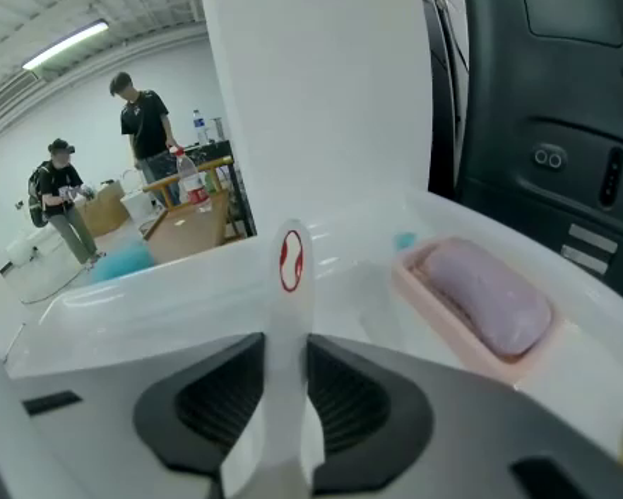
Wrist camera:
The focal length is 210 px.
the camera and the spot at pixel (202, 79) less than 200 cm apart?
no
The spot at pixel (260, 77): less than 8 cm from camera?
no
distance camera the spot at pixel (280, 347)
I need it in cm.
That's 10.9 cm.
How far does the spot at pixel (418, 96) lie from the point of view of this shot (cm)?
The camera is 20.4 cm from the spot at pixel (418, 96).
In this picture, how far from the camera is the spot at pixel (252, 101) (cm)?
Depth: 15.9 cm.
